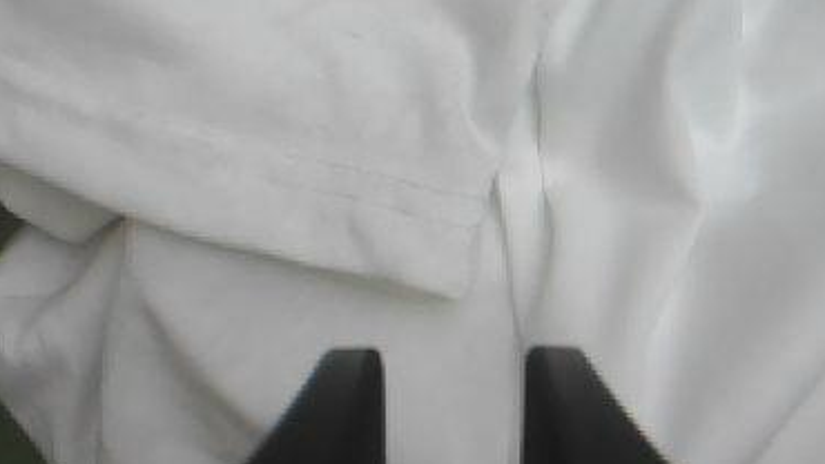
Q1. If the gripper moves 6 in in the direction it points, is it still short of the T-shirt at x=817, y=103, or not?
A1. no

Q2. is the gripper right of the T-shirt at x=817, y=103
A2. no

